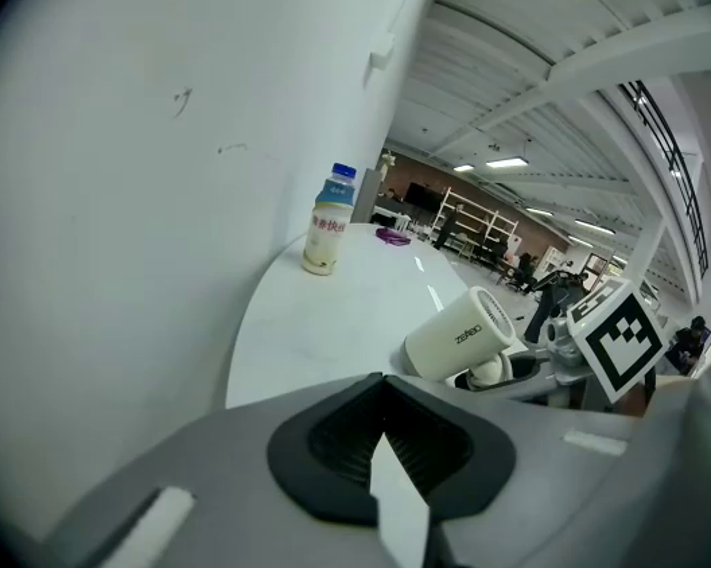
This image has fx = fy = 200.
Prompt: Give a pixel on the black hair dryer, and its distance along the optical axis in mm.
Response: Not in this picture.

Prompt: Estimate how far from the lens the surface at (329, 198) is.
Response: ~314 millimeters.

Prompt: What's the depth of the surface at (373, 327) in this frame?
Response: ~299 millimeters.

